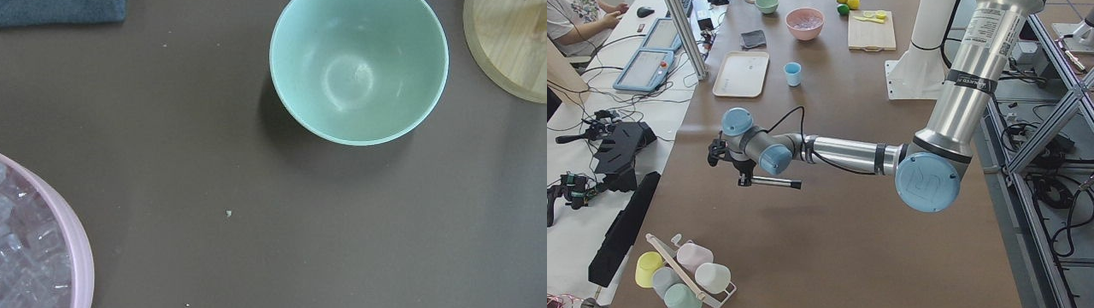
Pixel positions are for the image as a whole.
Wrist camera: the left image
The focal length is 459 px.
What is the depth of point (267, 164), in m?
0.393
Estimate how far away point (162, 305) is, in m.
0.381
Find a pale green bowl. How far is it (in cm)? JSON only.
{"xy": [359, 57], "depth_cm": 39.0}
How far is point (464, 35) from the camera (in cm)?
40.7
